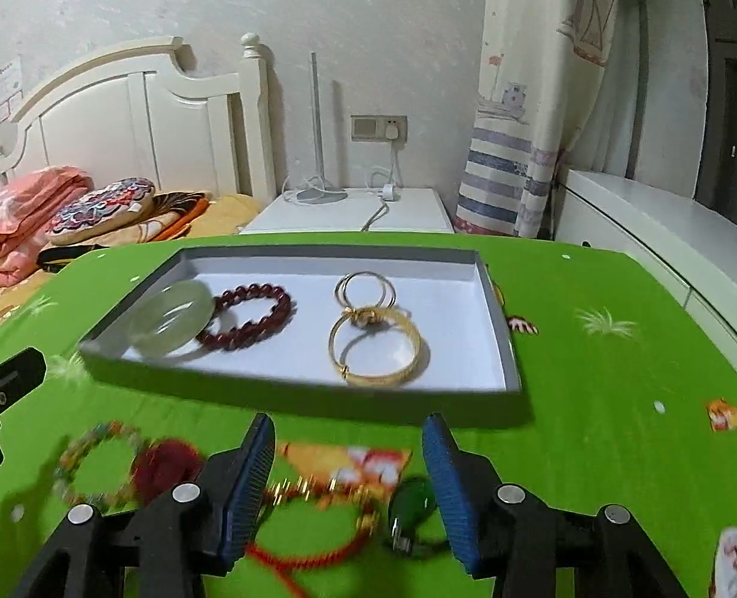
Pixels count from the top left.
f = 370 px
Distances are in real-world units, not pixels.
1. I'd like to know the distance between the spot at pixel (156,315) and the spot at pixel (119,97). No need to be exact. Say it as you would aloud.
One thousand two hundred sixty-three millimetres.
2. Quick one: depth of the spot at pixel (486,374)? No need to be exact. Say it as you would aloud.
Two hundred twenty-six millimetres.
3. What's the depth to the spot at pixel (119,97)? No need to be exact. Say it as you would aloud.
Nine hundred seventy millimetres.
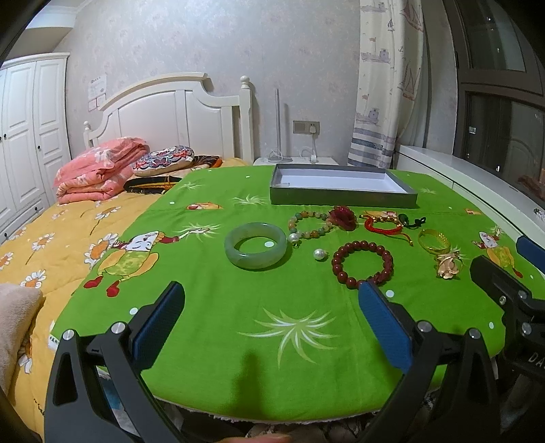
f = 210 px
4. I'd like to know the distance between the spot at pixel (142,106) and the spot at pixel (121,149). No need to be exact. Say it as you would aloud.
Three hundred ninety-five millimetres.
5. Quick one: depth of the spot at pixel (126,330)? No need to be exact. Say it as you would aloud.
Sixty-one millimetres.
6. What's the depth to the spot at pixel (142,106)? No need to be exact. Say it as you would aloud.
One thousand one hundred forty millimetres.
